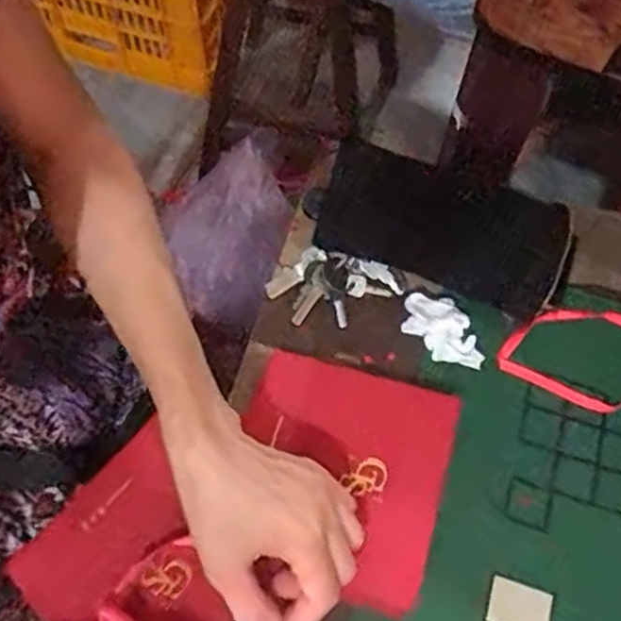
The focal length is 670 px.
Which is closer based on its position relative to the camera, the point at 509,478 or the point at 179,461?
the point at 179,461

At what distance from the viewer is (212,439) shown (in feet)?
1.291

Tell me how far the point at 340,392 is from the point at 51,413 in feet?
0.640

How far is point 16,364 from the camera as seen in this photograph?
45.2 centimetres

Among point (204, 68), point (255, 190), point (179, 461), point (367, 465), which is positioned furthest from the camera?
point (204, 68)

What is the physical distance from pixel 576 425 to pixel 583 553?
0.088 meters

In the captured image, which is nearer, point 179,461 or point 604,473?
point 179,461

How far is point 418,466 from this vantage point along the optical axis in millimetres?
446

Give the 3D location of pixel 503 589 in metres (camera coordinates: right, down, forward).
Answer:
(0.126, 0.182, 0.442)

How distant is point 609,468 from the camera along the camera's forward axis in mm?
473

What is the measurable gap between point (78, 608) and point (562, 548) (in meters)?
0.318

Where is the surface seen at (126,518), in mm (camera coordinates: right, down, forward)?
(-122, 139, 460)

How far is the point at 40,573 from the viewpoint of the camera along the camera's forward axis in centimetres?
44.4

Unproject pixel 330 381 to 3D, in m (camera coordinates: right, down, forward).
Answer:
(0.015, 0.051, 0.483)

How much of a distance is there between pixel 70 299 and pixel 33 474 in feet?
0.395

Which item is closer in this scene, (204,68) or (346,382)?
(346,382)

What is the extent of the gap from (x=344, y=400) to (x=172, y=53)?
0.893 meters

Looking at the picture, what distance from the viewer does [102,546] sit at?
45.3cm

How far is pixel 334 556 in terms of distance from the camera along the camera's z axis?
39.0 cm

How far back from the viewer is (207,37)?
44.26 inches

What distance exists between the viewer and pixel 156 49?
3.830 feet

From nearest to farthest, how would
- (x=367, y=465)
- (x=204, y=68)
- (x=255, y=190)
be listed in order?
(x=367, y=465) → (x=255, y=190) → (x=204, y=68)

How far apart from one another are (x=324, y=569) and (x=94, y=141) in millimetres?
287
